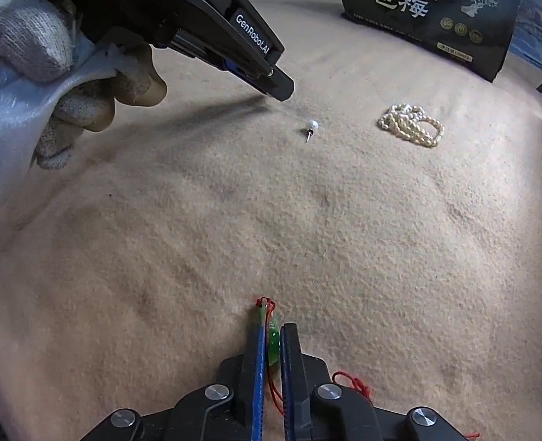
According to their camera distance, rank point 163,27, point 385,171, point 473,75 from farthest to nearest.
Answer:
point 473,75, point 385,171, point 163,27

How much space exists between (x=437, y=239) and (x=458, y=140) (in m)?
0.101

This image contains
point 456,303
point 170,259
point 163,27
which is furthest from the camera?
point 170,259

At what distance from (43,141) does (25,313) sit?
0.111 metres

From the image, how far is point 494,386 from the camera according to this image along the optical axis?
10.1 centimetres

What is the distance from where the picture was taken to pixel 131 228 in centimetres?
16.8

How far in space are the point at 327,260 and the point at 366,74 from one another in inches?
7.82

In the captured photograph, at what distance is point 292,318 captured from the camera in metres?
0.133

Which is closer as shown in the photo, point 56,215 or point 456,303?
point 456,303

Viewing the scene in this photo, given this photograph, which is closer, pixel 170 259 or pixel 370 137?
pixel 170 259

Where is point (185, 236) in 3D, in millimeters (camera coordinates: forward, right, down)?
(162, -47, 8)

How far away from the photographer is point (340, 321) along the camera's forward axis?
0.130 meters

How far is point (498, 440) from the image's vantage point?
0.085 metres

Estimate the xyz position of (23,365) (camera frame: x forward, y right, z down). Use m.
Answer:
(0.121, -0.149, 0.081)

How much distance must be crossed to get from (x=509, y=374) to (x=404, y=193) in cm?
11.8

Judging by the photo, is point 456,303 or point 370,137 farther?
point 370,137

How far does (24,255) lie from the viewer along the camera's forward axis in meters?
0.165

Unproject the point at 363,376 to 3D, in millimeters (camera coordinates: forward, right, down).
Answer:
(114, 40, 66)

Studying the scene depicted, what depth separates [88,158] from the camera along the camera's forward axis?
0.694 ft

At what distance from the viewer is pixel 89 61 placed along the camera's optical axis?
102 mm

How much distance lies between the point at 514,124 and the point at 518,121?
0.015m

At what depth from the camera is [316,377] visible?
0.083 meters

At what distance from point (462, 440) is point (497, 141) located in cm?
24.2
